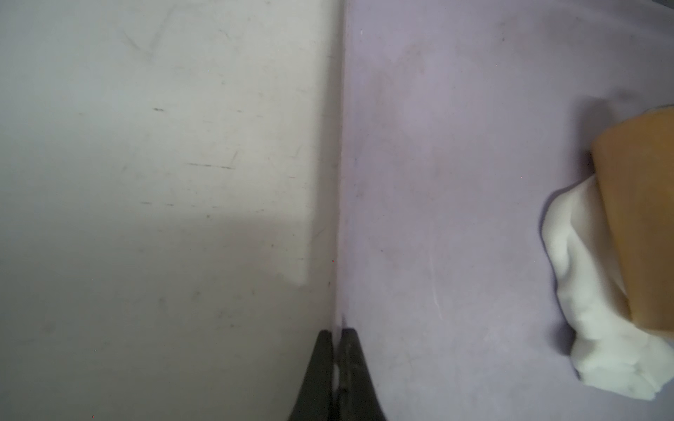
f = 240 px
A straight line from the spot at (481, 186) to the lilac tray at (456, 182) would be 1.4 cm long.
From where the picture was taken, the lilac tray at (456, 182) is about 11.0 cm away.
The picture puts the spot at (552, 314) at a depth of 11.3 cm.
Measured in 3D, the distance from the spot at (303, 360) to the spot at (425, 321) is 5.4 cm.
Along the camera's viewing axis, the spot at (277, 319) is 9.5 cm out.
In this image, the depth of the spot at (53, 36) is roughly 8.4 cm.
